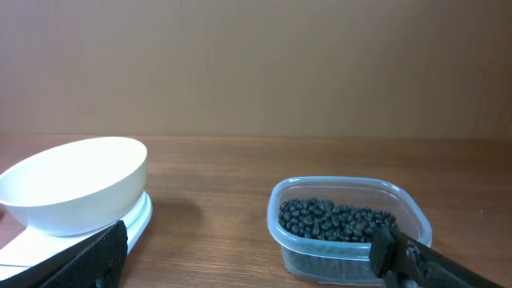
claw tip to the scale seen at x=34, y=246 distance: 36 centimetres.
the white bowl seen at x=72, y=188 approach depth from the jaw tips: 24 centimetres.
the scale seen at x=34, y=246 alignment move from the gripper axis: Left 27 centimetres, down 17 centimetres.
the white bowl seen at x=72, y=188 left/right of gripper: Left.
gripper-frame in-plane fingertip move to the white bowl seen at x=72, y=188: Left 26 centimetres, down 14 centimetres.
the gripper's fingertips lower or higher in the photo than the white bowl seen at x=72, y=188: Lower.
